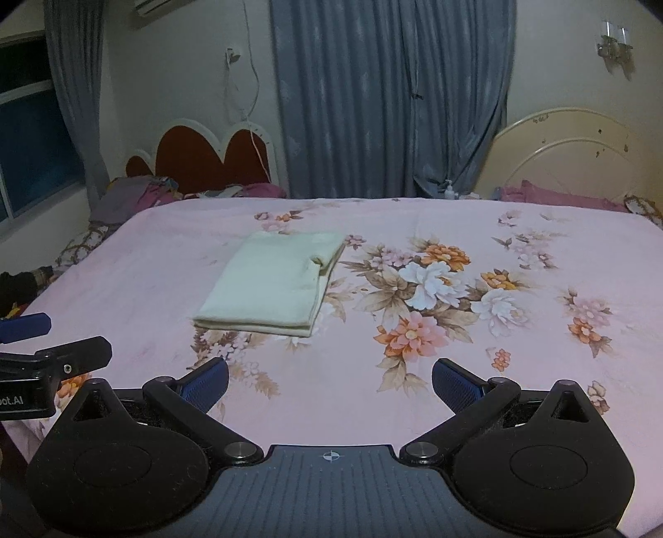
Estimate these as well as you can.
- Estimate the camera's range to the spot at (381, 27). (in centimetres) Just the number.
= 124.6
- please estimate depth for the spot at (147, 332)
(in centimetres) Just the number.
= 43.0
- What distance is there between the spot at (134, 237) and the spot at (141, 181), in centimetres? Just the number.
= 152.6
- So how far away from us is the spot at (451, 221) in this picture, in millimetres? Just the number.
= 665
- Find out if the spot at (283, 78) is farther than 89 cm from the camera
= Yep.
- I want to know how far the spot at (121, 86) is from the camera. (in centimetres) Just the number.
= 168.6
